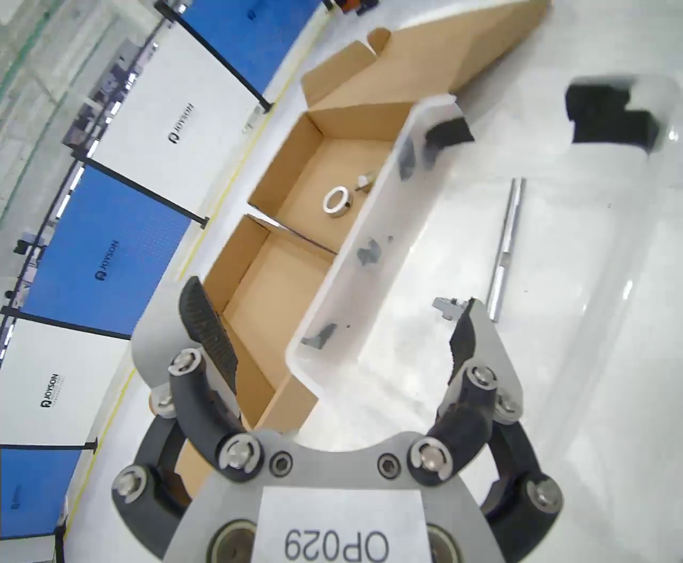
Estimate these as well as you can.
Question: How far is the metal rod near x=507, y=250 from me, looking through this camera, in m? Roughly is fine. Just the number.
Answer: 0.24

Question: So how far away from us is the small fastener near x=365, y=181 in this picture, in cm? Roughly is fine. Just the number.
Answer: 38

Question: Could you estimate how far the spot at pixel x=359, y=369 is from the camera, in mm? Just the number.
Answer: 295

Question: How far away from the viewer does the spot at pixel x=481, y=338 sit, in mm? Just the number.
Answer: 99

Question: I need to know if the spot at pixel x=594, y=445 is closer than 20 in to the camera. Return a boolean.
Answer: true

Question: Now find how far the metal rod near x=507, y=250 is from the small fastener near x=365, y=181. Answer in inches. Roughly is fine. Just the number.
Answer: 9

